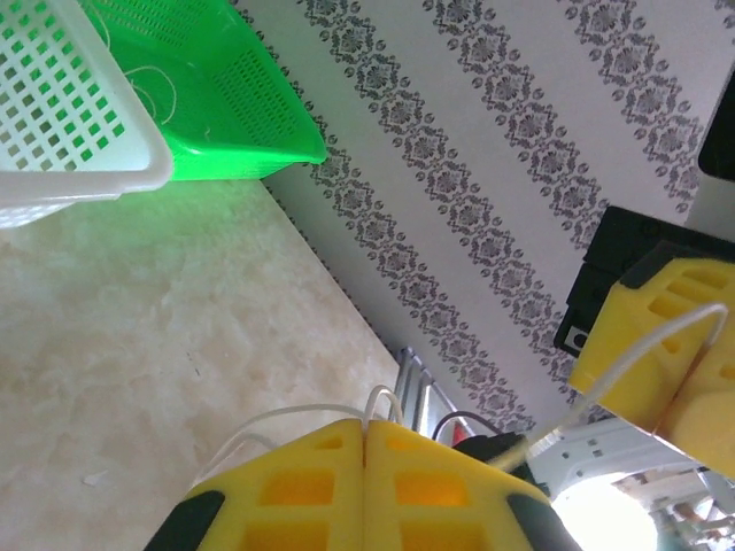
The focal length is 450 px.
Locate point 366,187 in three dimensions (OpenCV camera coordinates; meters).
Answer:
(0.011, -0.139, 0.688)

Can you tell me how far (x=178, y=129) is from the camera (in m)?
0.514

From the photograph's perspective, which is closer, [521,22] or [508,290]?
[521,22]

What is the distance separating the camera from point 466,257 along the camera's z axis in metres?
0.693

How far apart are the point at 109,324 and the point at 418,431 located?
444mm

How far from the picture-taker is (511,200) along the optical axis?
25.66 inches

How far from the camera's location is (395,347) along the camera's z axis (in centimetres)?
76.6

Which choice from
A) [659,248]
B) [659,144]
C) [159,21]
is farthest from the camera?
[659,144]

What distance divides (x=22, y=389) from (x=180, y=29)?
1.658 ft

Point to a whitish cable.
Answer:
(372, 402)

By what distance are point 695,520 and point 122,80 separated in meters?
0.685

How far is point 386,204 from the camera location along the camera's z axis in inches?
27.22

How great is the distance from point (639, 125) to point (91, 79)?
24.46 inches

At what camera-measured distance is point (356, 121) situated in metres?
0.659

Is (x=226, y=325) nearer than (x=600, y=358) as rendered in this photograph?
No

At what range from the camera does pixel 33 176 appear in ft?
0.655

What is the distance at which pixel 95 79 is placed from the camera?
0.944 ft

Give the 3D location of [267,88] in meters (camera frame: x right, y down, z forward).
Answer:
(-0.130, -0.267, 0.630)
